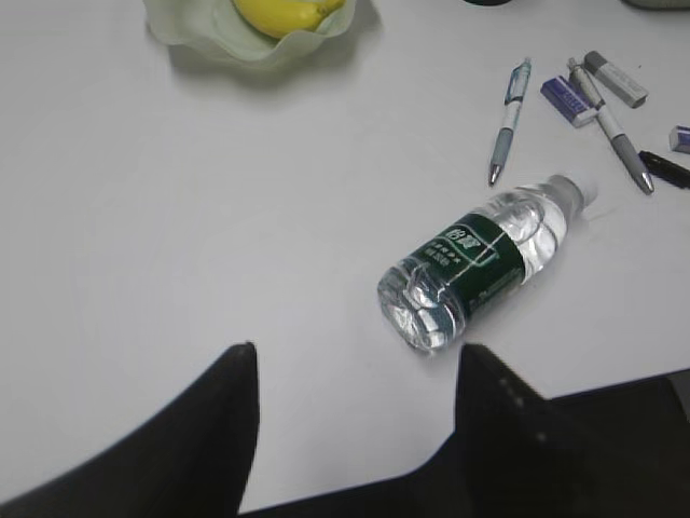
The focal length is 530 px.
> If the robot picked up the banana, which horizontal direction would it need to carry it to reach the small blue-and-white rectangular eraser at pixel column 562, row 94?
right
> When the small blue-and-white rectangular eraser is moved to the bottle, is the motion up or down in the image?
down
> To bring the bottle to the banana, should the robot move it toward the left or the right side of the image?
left
> To land on the bottle, should the banana move up or down on screen?
down
> Assess: does a 8 cm forward motion of the gripper take the fingertips past the bottle?
no
